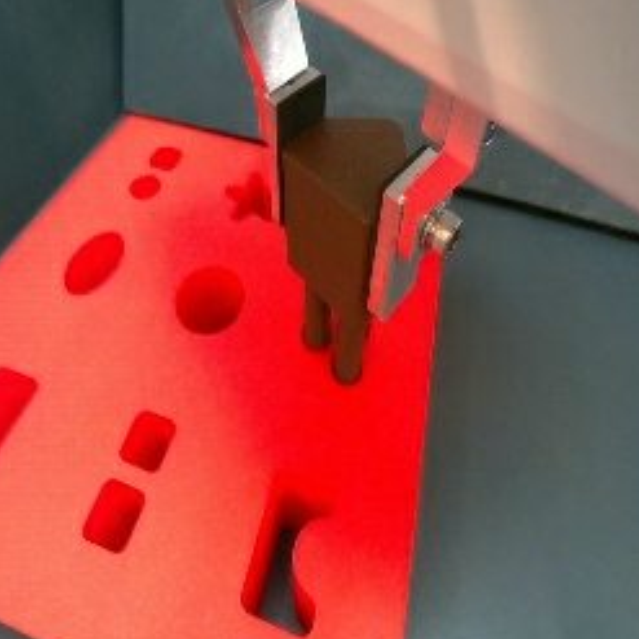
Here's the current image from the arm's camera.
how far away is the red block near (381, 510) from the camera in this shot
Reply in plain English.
The red block near (381, 510) has a depth from the camera of 158 mm.
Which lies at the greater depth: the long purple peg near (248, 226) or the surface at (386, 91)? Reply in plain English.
There isn't a long purple peg in this view.
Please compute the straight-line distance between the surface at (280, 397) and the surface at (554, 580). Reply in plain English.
Measured point to point, the surface at (280, 397) and the surface at (554, 580) are 150 mm apart.
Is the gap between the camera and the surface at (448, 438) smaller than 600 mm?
Yes.
